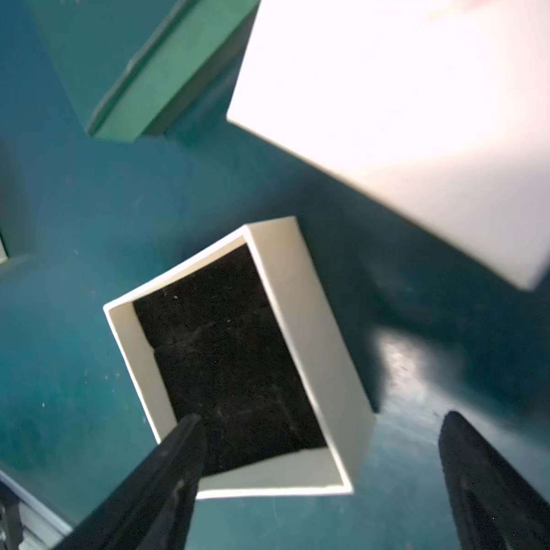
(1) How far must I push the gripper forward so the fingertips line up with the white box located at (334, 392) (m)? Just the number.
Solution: 0.013
